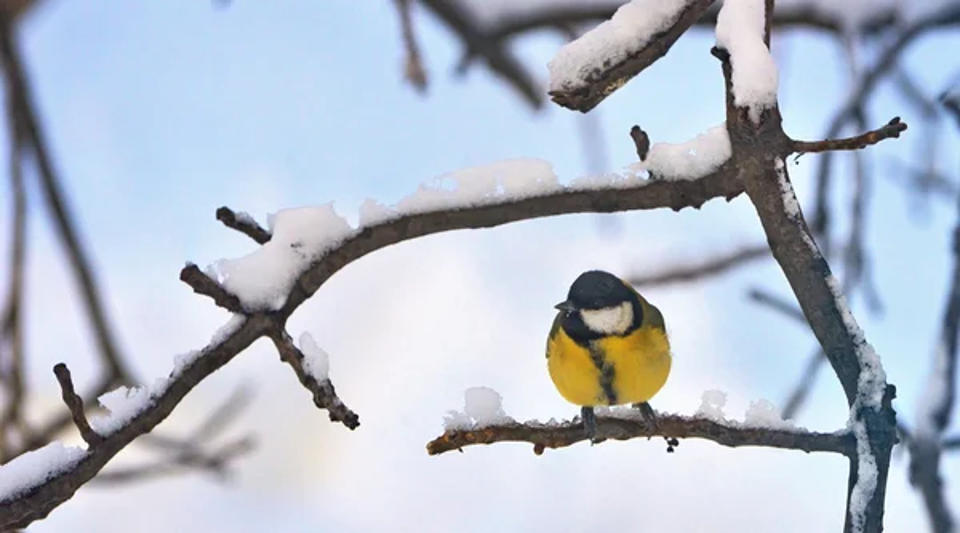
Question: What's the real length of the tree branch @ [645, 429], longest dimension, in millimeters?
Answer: About 176 millimeters.

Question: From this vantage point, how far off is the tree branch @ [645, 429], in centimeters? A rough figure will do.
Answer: About 69 centimeters.

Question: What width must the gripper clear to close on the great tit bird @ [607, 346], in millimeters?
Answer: About 64 millimeters.

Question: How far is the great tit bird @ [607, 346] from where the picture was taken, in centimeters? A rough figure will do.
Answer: About 83 centimeters.

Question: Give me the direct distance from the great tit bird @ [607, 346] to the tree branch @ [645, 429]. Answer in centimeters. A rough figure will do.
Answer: About 14 centimeters.

